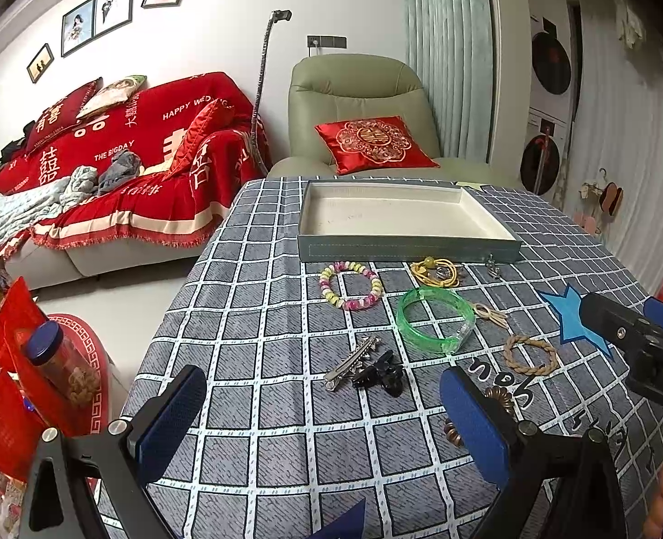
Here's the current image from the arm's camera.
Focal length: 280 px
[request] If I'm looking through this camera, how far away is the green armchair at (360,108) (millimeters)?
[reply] 1226 mm
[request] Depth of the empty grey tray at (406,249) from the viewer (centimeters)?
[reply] 31.2 cm
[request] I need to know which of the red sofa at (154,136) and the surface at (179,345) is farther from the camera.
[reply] the red sofa at (154,136)
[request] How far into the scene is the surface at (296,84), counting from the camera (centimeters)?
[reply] 118.8 cm
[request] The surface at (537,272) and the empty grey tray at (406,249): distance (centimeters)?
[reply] 19.7 cm
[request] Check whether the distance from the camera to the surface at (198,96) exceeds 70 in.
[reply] nope
